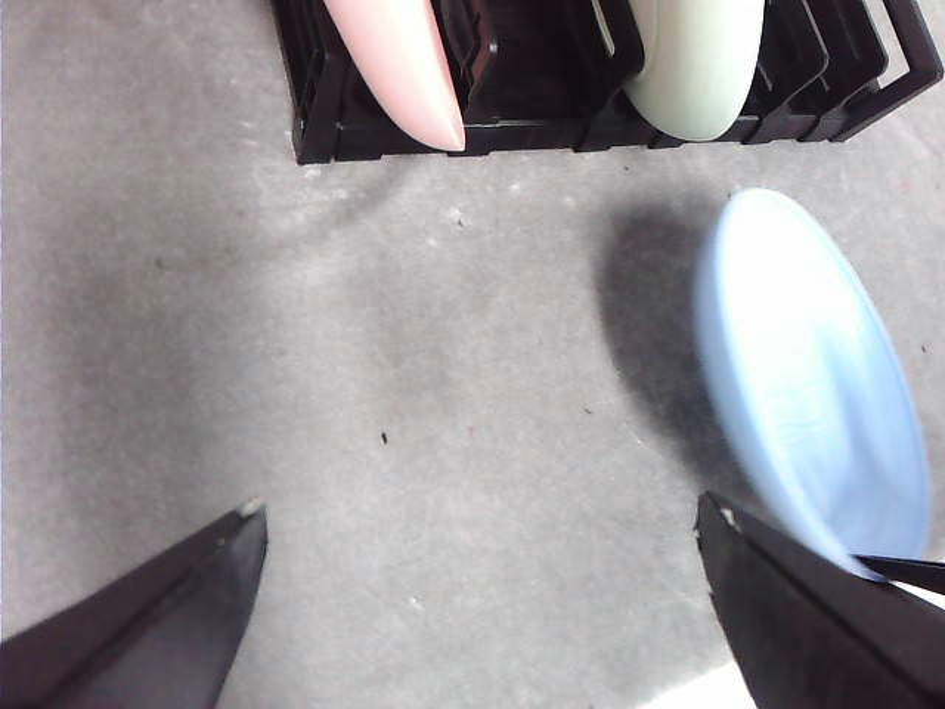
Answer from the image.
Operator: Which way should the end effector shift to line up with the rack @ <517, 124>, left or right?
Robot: Right
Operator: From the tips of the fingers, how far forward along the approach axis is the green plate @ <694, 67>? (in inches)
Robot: 8.4 inches
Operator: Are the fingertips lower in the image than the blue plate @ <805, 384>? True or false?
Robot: True
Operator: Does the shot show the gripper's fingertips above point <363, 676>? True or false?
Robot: True
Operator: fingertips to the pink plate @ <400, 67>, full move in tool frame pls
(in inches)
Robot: 1.2 inches left; 3.3 inches up; 6.1 inches forward
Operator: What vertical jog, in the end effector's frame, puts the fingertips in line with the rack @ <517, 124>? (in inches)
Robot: 2.4 inches up
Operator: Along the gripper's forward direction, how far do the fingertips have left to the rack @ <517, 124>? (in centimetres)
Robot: 27.8 centimetres
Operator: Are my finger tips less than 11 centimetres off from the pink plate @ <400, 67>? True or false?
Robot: False
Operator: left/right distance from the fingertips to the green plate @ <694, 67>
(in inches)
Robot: 3.6 inches right
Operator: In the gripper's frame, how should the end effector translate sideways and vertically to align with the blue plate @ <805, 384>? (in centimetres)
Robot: 18.7 centimetres right; 8.3 centimetres down
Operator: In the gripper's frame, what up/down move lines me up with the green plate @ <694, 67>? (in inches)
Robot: 3.4 inches up
